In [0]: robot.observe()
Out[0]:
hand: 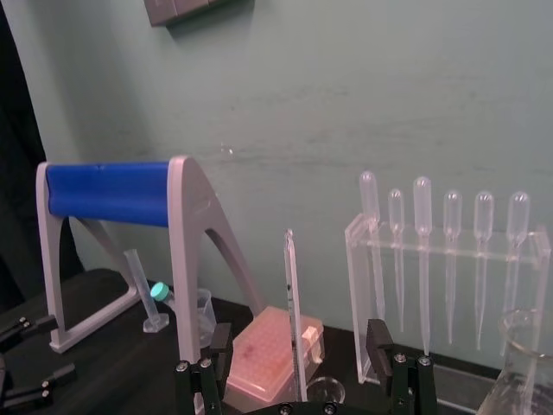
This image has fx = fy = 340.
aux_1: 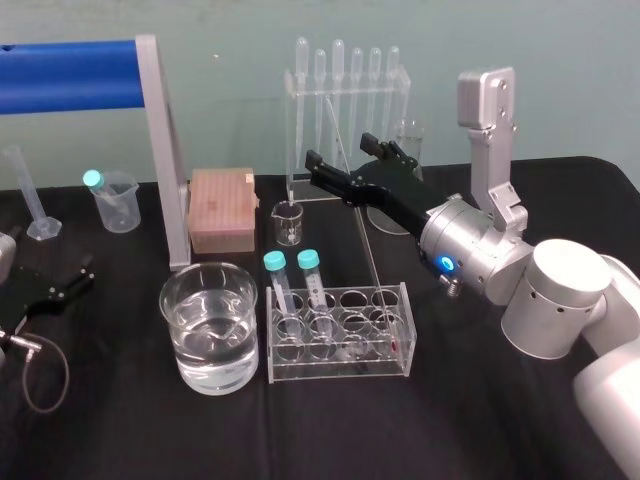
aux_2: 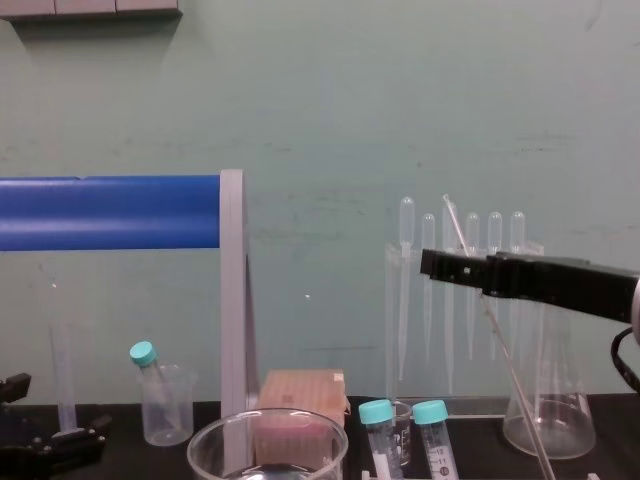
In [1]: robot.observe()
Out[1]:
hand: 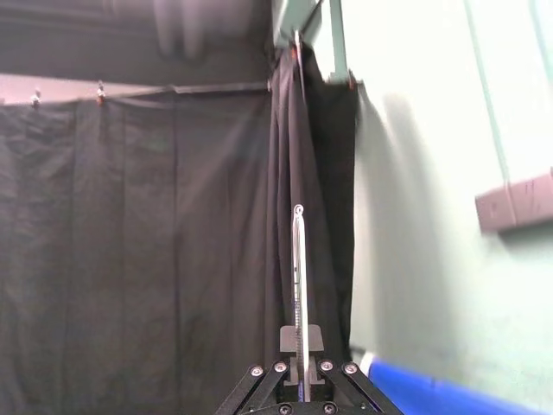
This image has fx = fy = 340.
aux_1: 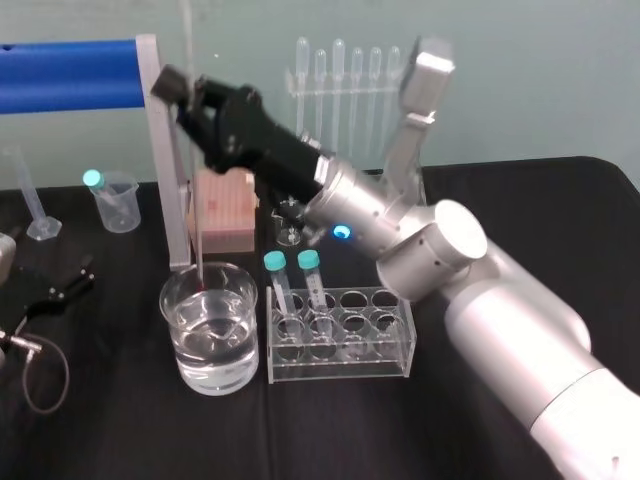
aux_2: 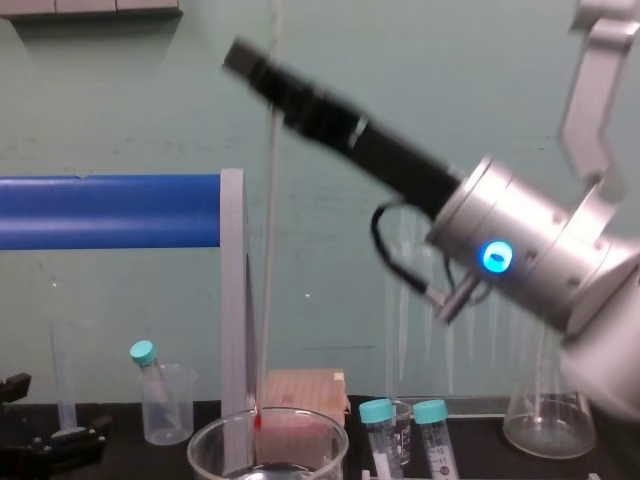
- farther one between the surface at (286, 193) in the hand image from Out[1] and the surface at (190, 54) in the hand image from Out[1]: the surface at (190, 54) in the hand image from Out[1]
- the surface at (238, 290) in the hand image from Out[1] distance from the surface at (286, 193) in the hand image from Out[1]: 39.0 centimeters
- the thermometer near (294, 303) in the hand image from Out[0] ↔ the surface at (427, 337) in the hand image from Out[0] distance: 24.4 centimeters
